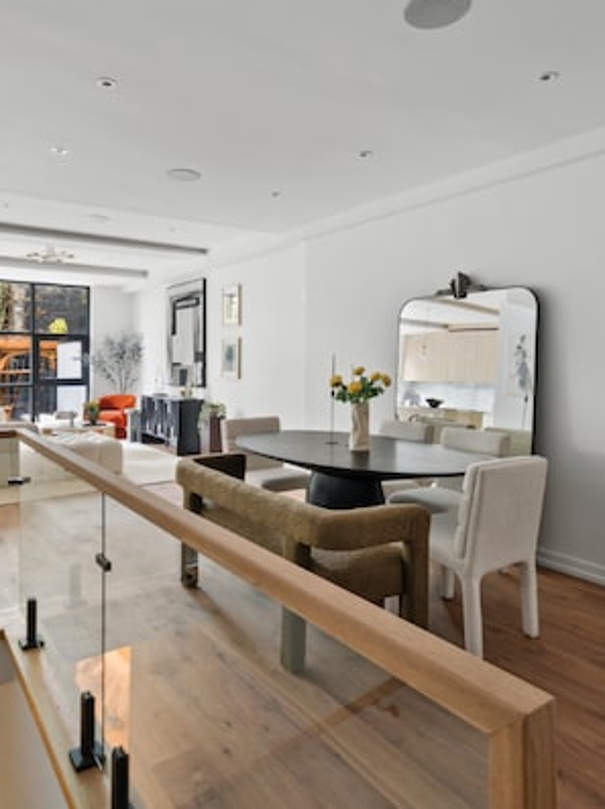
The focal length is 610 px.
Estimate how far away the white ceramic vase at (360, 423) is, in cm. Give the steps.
Endpoints: (359, 402), (359, 451)
Actual size: about 29.5 cm
Size in the image = 451 - 402 = 49 px
Distance = focal length * actual size / size in the image = 610 * 29.5 / 49 = 367.2 cm
